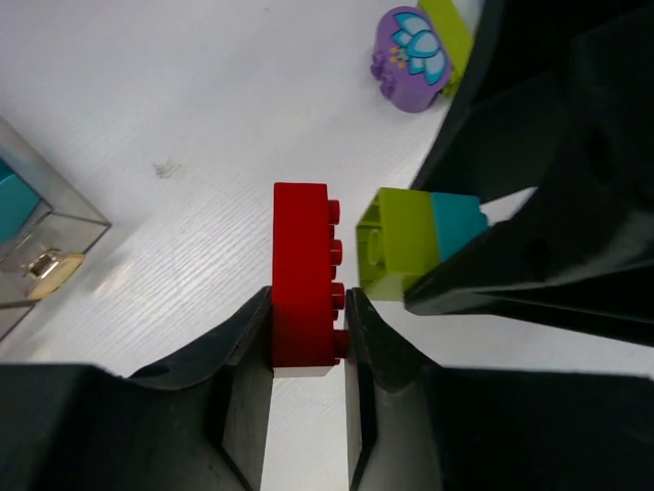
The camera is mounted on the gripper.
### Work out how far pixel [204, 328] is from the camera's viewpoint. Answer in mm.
About 283 mm.

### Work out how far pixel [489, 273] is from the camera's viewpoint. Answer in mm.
About 94 mm.

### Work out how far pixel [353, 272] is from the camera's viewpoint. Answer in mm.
About 284 mm.

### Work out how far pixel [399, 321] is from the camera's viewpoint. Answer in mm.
About 281 mm.

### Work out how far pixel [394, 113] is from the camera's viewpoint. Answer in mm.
About 289 mm.

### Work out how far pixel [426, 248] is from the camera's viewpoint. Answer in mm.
About 132 mm.

